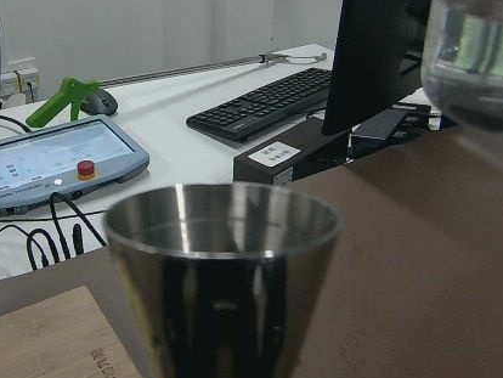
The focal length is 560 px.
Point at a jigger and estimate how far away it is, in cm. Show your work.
Position in the image: (221, 265)
Endpoints: (126, 294), (316, 294)
Apparent size = 316 - 126 = 190 px
Actual size ≈ 3.6 cm
Depth = focal length × actual size / apparent size = 560 × 3.6 / 190 = 10.6 cm
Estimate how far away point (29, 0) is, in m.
2.515
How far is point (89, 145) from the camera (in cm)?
105.1
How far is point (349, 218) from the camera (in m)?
0.704
